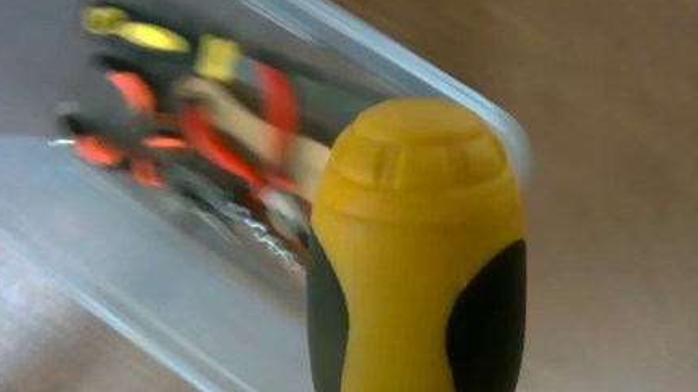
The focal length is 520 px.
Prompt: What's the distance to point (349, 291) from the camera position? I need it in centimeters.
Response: 6.9 cm.

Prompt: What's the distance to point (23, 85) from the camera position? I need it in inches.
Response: 15.0 in.

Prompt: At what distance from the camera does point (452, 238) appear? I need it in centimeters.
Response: 6.7 cm.

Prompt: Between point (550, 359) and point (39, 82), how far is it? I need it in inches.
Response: 15.2 in.

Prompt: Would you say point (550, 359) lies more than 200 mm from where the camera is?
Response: Yep.

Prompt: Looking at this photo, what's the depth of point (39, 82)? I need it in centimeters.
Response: 39.0 cm.

